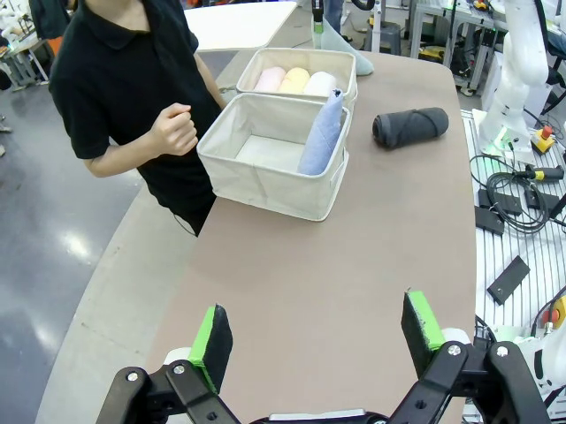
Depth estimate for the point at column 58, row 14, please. About 7.6 feet from the camera.
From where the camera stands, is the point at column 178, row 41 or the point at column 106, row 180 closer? I'd say the point at column 178, row 41.
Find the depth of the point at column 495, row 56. Maybe 5.8 feet.
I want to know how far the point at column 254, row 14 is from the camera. About 4.6 feet from the camera.
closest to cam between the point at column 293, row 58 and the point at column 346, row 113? The nearer one is the point at column 346, row 113.
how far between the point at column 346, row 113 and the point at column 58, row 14 I'd say 11.8 feet.
